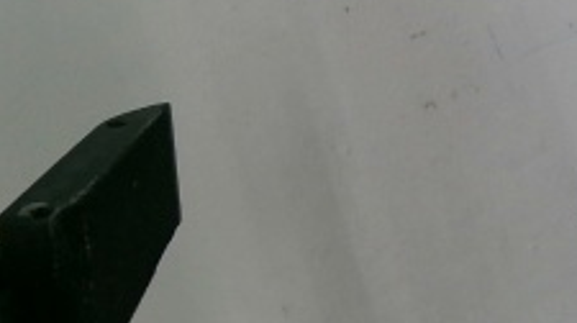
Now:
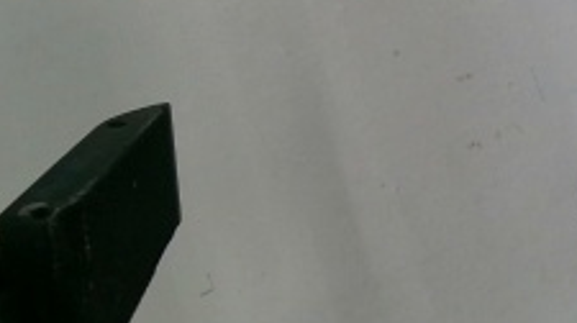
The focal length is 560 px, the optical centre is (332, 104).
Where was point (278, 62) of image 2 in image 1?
[222, 18]
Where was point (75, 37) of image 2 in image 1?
out of view
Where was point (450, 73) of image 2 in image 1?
[403, 30]
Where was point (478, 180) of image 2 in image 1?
[434, 142]
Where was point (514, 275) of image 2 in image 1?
[473, 242]
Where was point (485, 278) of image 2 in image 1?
[443, 245]
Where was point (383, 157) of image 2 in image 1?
[333, 117]
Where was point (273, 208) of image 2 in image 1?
[216, 170]
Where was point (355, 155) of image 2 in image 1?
[303, 114]
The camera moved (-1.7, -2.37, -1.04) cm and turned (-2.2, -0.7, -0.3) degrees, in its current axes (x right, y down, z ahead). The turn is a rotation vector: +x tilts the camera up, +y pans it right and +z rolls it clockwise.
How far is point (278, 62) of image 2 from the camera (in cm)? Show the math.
Match in image 1: (222, 18)
Lens distortion: small
With the camera's turn undone = (222, 18) rotated by (2.2, 0.7, 0.3) degrees = (229, -4)
Parallax in y = -4 - 62 = -66 px
Pixels from centre = -4 - 104 = -108 px
Depth = (focal length * move down - pixels from centre * move ahead) / parallax = (560 * (-2.37) - (-108) * (-1.04)) / (-66) = (-1327.2 - 112.32) / (-66) = -1439.52 / (-66) = 21.8 cm
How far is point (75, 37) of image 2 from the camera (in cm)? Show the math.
Match in image 1: out of view, so can't triangulate
Estimated depth ≈ 20.8 cm
